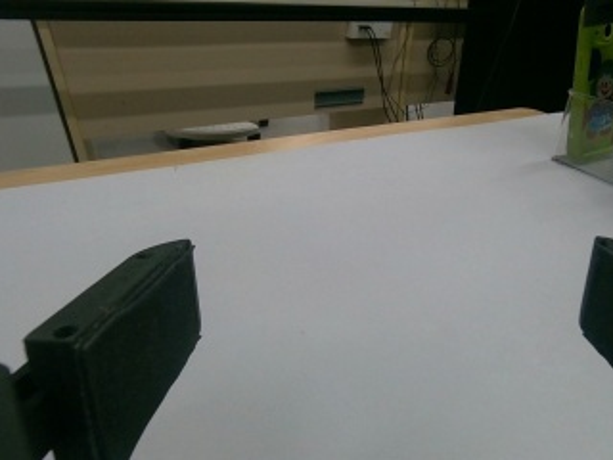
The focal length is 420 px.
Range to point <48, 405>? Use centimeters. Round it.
Roughly 6 cm.

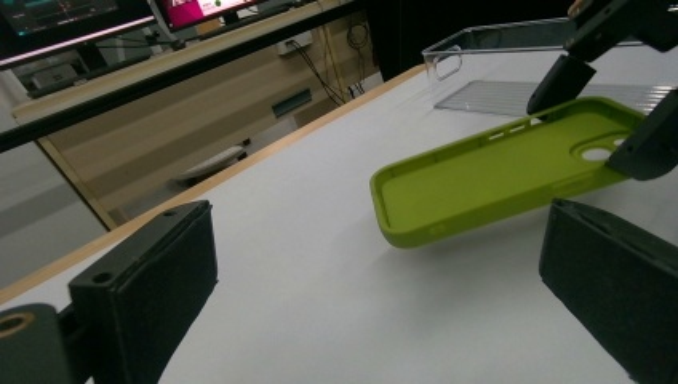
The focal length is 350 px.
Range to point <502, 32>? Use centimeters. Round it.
Roughly 41 cm.

